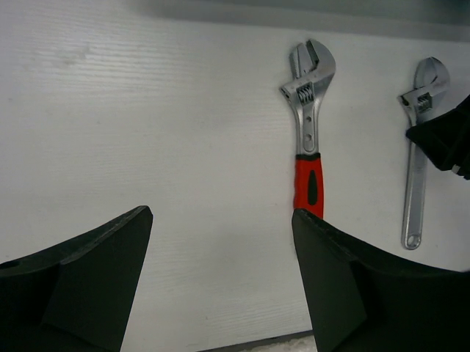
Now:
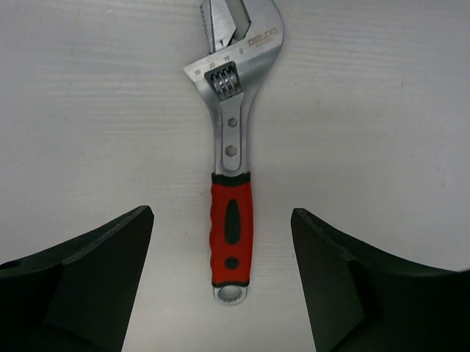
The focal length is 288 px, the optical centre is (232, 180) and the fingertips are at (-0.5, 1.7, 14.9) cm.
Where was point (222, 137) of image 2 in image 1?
[303, 129]
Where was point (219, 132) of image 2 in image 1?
[301, 125]
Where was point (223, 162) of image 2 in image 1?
[304, 145]
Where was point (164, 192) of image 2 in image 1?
[264, 172]
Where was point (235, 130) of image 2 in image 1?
[310, 124]
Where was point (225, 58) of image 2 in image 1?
[307, 80]
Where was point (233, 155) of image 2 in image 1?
[309, 140]
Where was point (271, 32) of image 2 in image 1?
[329, 66]
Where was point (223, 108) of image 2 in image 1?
[304, 110]
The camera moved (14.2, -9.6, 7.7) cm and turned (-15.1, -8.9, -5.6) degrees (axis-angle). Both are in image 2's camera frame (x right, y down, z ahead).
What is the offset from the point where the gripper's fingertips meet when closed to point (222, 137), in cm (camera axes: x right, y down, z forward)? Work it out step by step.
In image 1: (303, 129)
Lens distortion: small
Without the rotation = (303, 129) rotated by (15.1, 8.9, 5.6) degrees = (371, 50)
Parallax in x = 371 - 222 = 149 px
Pixels from centre = 371 - 232 = 139 px
Depth = (focal length * move right - pixels from centre * move ahead) / parallax = (288 * 14.2 - 139 * 7.7) / 149 = (4089.6 - 1070.3) / 149 = 3019.3 / 149 = 20.3 cm
Right of the camera = (x - centre x) * depth / focal length = (222 - 232) * 20.3 / 288 = -0.7 cm
Down from the camera = (y - centre y) * depth / focal length = (137 - 180) * 20.3 / 288 = -3.0 cm
Offset = (right, down, depth) - fingertips = (-0.7, -3.0, 20.3) - (-0.5, 1.7, 14.9) = (-0.2, -4.7, 5.4) cm
If I closed now, would that point be between the fingertips? no
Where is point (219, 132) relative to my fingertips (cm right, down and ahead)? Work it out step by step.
In image 1: (301, 125)
Lens distortion: small
Without the rotation = (301, 125) rotated by (15.1, 8.9, 5.6) degrees = (370, 45)
Parallax in x = 370 - 219 = 151 px
Pixels from centre = 370 - 232 = 138 px
Depth = (focal length * move right - pixels from centre * move ahead) / parallax = (288 * 14.2 - 138 * 7.7) / 151 = (4089.6 - 1062.6) / 151 = 3027 / 151 = 20.0 cm
Right of the camera = (x - centre x) * depth / focal length = (219 - 232) * 20.0 / 288 = -0.9 cm
Down from the camera = (y - centre y) * depth / focal length = (132 - 180) * 20.0 / 288 = -3.3 cm
Offset = (right, down, depth) - fingertips = (-0.9, -3.3, 20.0) - (-0.5, 1.7, 14.9) = (-0.4, -5.0, 5.1) cm
If I closed now, would that point be between the fingertips? no
